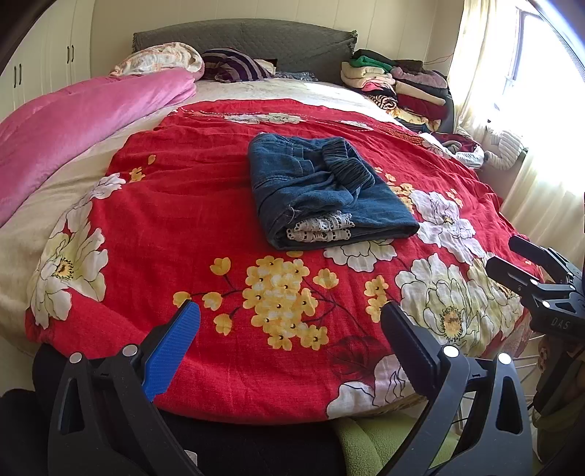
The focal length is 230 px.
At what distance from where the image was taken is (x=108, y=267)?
0.547ft

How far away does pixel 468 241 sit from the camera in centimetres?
27.5

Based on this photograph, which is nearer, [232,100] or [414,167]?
[414,167]

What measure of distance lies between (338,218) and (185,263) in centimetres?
15.2

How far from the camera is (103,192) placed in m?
0.221

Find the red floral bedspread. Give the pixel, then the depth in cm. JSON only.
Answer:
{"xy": [190, 205], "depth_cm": 23.9}

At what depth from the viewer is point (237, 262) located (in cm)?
19.9

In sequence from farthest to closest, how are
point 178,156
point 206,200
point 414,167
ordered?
1. point 414,167
2. point 178,156
3. point 206,200

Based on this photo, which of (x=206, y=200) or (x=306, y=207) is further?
(x=206, y=200)

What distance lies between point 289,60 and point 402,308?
217.3cm

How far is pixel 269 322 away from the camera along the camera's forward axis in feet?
0.566

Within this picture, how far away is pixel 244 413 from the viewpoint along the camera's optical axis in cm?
12.2

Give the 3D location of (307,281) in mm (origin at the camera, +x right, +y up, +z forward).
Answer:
(15, -36, 199)

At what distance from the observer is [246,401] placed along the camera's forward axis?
128mm

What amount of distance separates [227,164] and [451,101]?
2.088m

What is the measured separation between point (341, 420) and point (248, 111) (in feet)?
2.206

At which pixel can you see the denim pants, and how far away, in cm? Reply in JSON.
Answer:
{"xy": [325, 190], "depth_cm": 19.7}

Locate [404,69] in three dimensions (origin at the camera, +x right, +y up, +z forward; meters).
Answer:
(0.974, 1.464, 1.316)

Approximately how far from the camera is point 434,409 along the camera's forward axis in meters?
0.038
